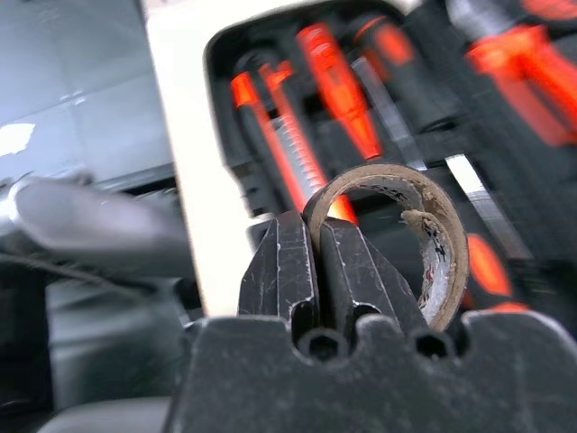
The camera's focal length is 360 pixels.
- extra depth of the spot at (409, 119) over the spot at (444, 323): 108 mm.
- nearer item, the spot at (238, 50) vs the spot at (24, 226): The spot at (238, 50).
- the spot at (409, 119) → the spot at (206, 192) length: 126 mm.
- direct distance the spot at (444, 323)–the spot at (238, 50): 211 mm.
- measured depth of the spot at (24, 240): 327 mm.
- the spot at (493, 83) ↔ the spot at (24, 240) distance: 397 mm.
